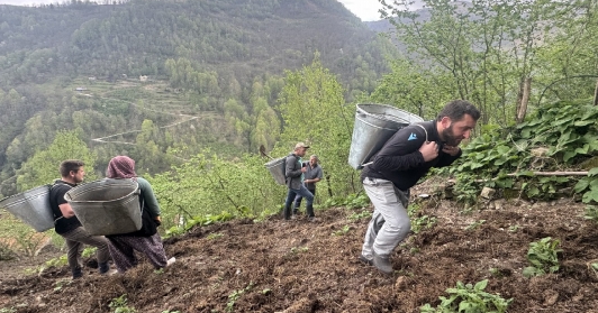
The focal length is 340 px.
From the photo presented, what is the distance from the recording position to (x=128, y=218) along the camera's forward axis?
3.94m

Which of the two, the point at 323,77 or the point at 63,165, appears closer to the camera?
the point at 63,165

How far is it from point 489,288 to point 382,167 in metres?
1.31

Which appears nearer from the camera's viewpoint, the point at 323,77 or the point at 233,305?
the point at 233,305

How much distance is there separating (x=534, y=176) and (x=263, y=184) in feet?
53.0

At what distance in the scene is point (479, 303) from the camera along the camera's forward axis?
2.41 metres

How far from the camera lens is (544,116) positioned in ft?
18.5

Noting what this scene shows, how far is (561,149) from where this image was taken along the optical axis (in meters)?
4.70

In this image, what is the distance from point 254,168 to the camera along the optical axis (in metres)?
19.4

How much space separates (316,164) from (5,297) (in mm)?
5963

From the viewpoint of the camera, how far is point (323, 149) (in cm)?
1676

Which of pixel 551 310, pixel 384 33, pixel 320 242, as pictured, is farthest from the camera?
pixel 384 33

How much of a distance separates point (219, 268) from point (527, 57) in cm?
858

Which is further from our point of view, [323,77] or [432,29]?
[323,77]

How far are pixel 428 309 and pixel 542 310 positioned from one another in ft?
2.59

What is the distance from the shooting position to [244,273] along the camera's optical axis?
4.17m

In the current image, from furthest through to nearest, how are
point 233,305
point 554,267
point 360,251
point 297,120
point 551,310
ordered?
point 297,120
point 360,251
point 233,305
point 554,267
point 551,310

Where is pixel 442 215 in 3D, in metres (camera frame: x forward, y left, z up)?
(4.90, -2.09, -0.87)

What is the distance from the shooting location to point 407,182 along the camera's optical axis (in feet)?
10.6

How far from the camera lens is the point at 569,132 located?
4838 mm

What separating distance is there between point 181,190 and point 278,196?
22.4 ft

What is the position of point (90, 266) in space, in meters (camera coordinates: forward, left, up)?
(6.38, 3.84, -2.03)

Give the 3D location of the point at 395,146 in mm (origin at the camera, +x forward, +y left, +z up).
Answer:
(3004, -856, 89)
